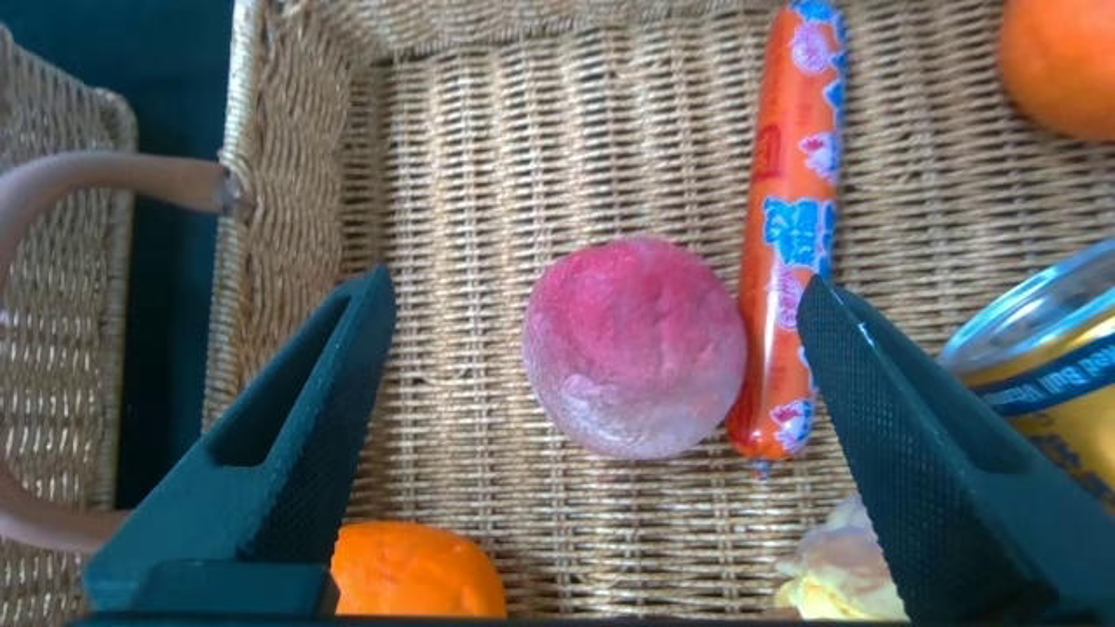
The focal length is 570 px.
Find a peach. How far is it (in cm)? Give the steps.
Location: (636, 349)
Edge pixels: (521, 348), (744, 348)
Apparent span = 744 - 521 = 223 px
Physical span ~ 6.7 cm
Distance from the camera = focal length * physical span / apparent span = 570 * 6.7 / 223 = 17.1 cm
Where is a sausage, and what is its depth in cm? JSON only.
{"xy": [793, 229], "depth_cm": 18.9}
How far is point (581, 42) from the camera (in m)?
0.244
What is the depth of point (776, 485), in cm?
20.3
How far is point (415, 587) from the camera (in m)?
0.163
